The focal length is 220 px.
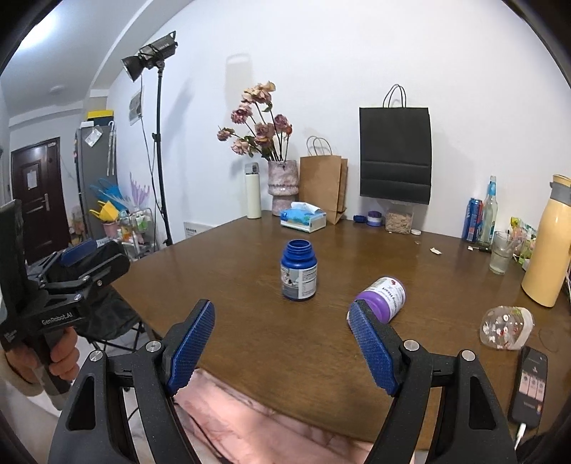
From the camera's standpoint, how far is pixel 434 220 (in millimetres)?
707

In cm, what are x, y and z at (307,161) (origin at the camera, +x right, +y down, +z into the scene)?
(10.6, -33.7, 86.9)

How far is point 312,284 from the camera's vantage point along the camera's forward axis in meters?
0.376

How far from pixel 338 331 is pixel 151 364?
289mm

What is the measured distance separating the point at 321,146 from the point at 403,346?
2.976 ft

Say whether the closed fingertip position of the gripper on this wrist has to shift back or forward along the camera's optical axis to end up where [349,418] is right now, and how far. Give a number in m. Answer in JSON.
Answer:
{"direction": "forward", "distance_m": 0.038}

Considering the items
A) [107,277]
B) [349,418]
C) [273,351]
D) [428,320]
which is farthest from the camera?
[428,320]

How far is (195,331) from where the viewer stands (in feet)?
0.282

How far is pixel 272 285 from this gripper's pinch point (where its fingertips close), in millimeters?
310

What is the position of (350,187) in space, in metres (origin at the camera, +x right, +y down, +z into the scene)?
(0.282, -0.223, 0.850)

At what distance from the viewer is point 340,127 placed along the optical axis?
78.3cm

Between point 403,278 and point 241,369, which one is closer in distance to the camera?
point 241,369

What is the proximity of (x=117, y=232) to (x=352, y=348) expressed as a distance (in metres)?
2.463

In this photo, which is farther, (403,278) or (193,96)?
(193,96)

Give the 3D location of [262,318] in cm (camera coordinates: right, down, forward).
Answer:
(-3.1, 12.3, 33.8)

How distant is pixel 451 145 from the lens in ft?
1.879

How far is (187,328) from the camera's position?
0.084 m

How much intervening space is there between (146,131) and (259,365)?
2041 millimetres

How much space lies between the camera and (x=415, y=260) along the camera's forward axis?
50.9cm

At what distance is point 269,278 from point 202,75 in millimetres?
1344

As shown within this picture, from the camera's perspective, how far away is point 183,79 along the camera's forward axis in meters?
1.101

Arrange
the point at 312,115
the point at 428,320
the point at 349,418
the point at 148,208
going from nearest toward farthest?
the point at 349,418
the point at 428,320
the point at 312,115
the point at 148,208

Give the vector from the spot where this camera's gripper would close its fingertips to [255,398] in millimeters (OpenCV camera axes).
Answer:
(-31, 140, 72)

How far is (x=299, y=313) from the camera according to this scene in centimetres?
34.8

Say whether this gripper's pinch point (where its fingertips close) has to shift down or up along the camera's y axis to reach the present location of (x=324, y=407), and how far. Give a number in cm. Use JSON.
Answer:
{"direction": "down", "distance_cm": 14.3}

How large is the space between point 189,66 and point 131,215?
1.346 metres
